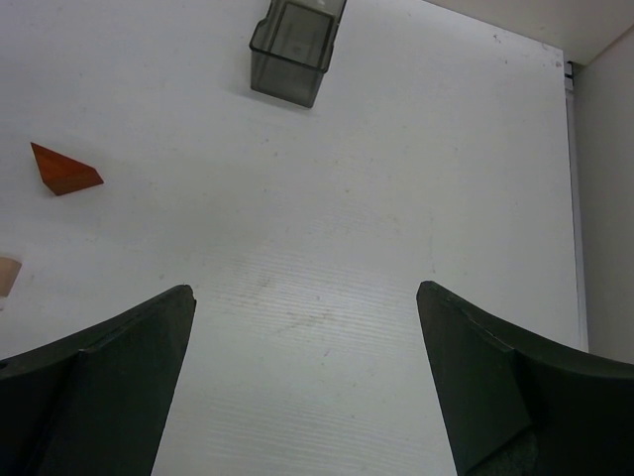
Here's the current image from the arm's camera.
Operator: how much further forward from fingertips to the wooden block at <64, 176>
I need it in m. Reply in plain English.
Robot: Counting only the direction the gripper points, the wooden block at <64, 176> is ahead of the jaw tips by 0.177 meters.
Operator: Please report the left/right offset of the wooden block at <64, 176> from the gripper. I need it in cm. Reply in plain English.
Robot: The TCP must translate sideways to align with the wooden block at <64, 176>, by 21.2 centimeters to the left.
